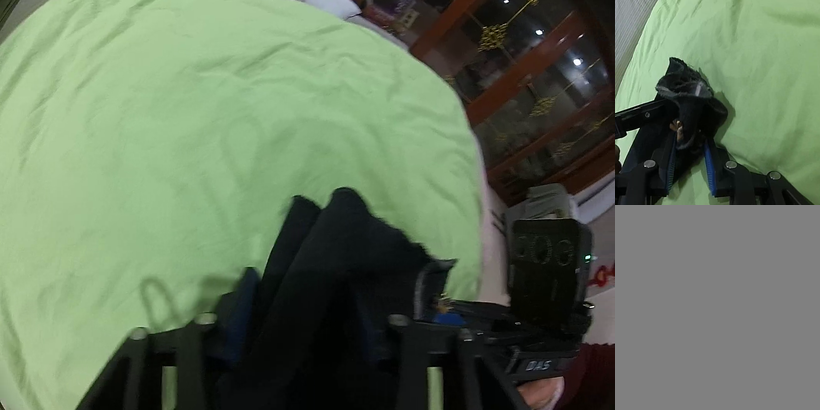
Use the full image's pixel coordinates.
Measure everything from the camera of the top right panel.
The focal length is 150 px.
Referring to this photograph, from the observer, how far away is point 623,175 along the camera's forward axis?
6.7 cm

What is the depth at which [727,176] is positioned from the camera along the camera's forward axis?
0.260 feet

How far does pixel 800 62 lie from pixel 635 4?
67.1cm

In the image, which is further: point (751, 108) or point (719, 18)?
point (719, 18)

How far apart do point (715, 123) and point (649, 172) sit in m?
0.077

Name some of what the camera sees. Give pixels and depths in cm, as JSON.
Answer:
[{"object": "white ribbed cover", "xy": [624, 4], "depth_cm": 42.4}]

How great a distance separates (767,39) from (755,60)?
2.3 centimetres

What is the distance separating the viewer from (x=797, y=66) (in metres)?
0.095

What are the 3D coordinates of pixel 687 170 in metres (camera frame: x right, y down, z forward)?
(-0.030, 0.074, 0.145)

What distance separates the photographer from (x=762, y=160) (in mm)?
99

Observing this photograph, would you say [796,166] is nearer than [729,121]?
Yes

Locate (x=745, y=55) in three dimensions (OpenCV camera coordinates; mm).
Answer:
(27, -43, 130)

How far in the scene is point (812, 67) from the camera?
3.40 inches

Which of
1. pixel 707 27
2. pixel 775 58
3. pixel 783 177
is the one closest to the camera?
pixel 783 177

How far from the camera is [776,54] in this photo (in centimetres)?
10.7

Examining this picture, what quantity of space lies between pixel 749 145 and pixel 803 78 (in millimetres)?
65

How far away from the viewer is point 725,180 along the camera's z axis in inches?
3.00

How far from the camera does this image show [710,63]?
16.4cm
